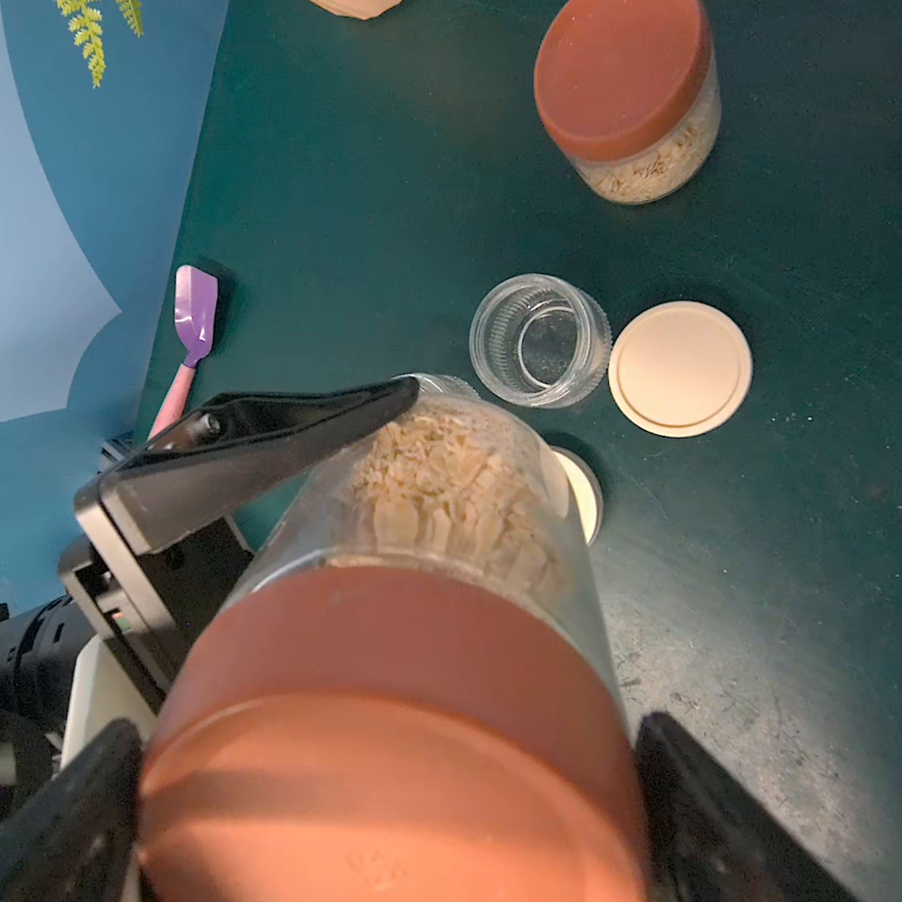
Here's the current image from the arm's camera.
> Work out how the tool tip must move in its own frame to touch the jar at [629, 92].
It's 12.4 centimetres right, 10.4 centimetres up and 25.6 centimetres forward.
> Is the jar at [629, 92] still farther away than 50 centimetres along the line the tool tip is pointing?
nope
